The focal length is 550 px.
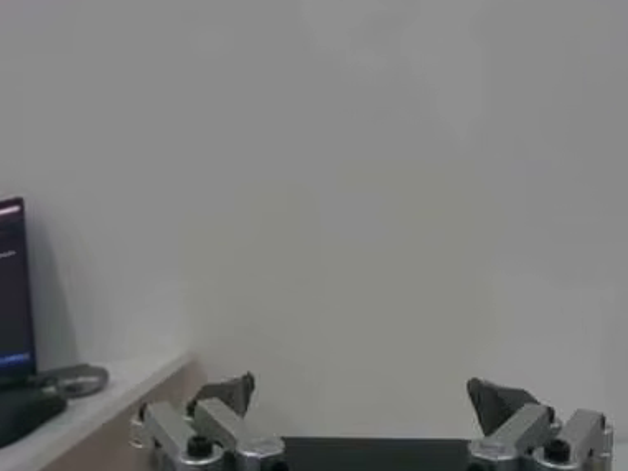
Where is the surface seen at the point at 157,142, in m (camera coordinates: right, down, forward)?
(-0.217, -0.129, 0.775)

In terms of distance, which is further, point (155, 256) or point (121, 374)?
point (155, 256)

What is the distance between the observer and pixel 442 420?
70.2cm

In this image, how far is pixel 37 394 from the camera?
557 millimetres

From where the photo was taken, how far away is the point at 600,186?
64.4 cm

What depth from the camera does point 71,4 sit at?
0.79m

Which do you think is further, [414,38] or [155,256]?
[155,256]

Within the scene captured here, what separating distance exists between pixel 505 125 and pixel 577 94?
91mm

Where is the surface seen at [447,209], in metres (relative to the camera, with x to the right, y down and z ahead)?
(0.171, -0.032, 0.687)

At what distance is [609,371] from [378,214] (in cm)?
35.0

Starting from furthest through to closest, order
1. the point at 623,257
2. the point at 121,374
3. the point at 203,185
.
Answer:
the point at 203,185 > the point at 121,374 > the point at 623,257

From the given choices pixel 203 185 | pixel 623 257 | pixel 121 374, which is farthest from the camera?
pixel 203 185

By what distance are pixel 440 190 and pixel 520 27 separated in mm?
218

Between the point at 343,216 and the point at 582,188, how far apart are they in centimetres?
29.8

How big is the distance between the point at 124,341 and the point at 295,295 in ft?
0.89

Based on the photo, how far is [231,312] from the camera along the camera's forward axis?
76.2 cm

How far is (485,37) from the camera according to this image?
669 millimetres

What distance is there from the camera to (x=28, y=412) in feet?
1.74

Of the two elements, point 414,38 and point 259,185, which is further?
point 259,185

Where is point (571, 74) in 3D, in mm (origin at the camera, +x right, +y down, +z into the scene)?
(311, -193, 648)

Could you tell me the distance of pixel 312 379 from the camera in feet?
2.43

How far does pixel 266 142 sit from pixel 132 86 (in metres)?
0.21

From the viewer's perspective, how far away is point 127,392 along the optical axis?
2.029 ft
